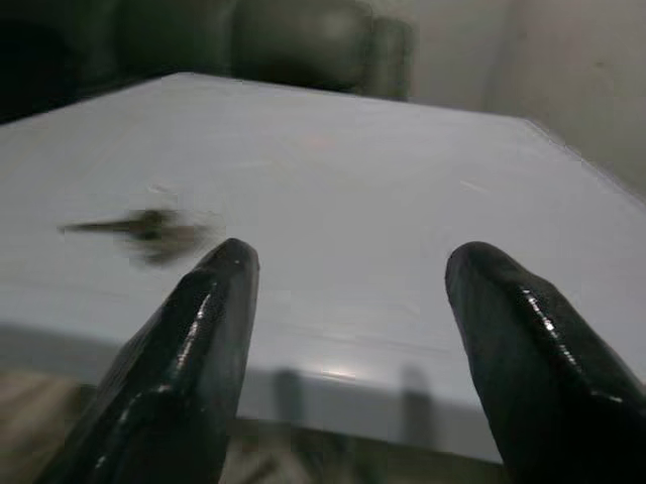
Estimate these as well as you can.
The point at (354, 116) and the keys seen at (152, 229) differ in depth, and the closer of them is the keys seen at (152, 229).
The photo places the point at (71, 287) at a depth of 24.5 cm.
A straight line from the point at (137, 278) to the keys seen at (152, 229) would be 6.2 cm long.
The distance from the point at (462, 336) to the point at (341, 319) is 14.2 cm.
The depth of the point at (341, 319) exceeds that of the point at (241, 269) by 14.8 cm.
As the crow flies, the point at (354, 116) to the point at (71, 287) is 69.1 cm.
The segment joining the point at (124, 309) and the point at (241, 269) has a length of 17.8 cm.
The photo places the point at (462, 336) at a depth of 9.5 cm.
